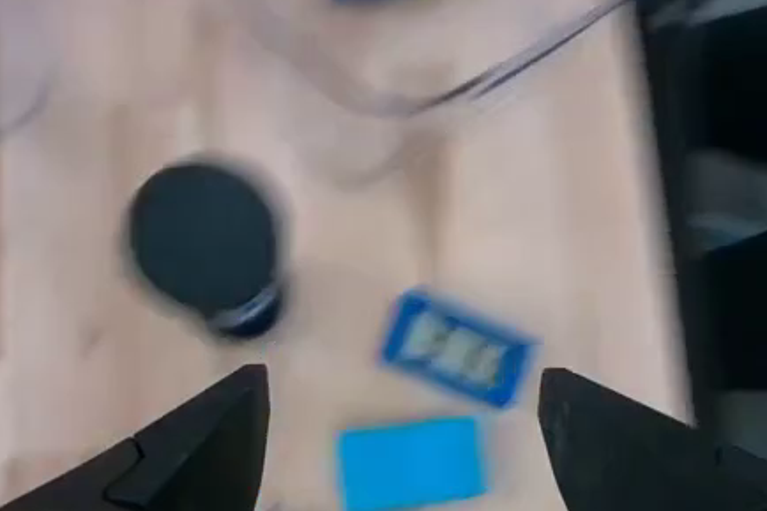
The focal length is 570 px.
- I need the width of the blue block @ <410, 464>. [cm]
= 3.5
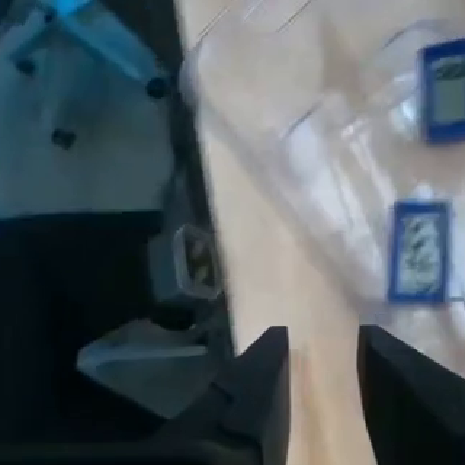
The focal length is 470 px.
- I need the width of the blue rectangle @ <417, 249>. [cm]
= 3.2
